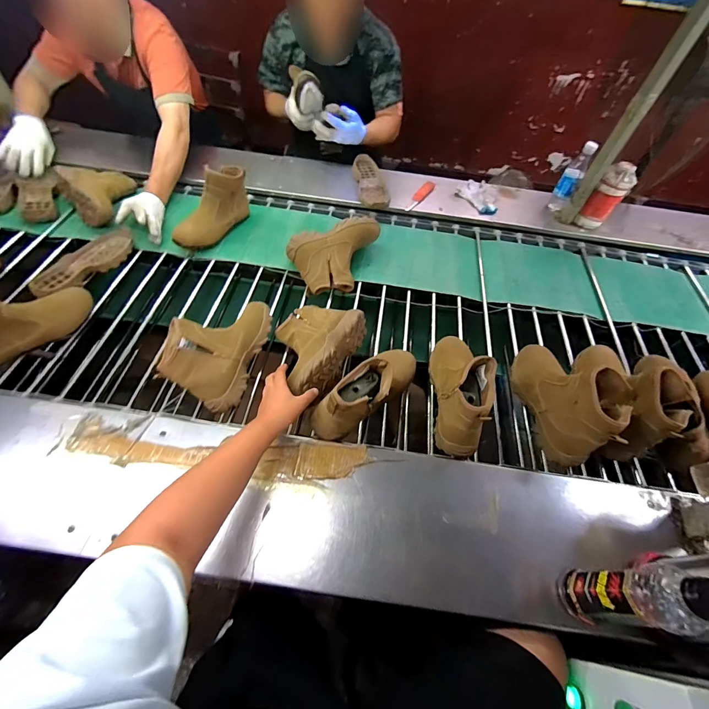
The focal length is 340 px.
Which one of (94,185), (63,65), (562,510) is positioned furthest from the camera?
(63,65)

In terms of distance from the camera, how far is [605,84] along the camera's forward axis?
195.4 cm

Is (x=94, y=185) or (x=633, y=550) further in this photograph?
(x=94, y=185)

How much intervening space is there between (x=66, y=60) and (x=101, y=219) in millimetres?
617

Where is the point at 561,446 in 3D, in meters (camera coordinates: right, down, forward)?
(0.404, 0.180, 0.672)

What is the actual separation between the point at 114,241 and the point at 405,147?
2.009 m

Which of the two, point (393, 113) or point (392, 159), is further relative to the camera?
point (392, 159)

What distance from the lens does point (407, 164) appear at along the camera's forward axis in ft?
7.820

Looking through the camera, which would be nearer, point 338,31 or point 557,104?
point 338,31

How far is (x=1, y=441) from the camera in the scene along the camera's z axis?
0.614 meters

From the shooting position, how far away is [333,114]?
110.7cm

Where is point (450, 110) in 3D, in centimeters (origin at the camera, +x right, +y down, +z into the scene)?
(60.4, -154.1, 217.3)

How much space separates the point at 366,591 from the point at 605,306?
99.2cm

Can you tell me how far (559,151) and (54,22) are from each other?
256.0 cm

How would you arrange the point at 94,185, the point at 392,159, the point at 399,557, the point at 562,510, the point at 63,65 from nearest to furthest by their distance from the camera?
the point at 399,557
the point at 562,510
the point at 94,185
the point at 63,65
the point at 392,159

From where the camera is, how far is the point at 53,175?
1.017m

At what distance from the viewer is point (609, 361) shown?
2.584ft

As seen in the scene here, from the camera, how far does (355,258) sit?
1018 millimetres

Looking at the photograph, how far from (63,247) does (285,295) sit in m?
0.671

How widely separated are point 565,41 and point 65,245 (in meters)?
2.548

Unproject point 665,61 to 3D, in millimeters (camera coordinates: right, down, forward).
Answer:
(748, -703, 825)

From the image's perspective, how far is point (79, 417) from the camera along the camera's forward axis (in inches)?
25.53

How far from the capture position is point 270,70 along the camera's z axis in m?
1.317
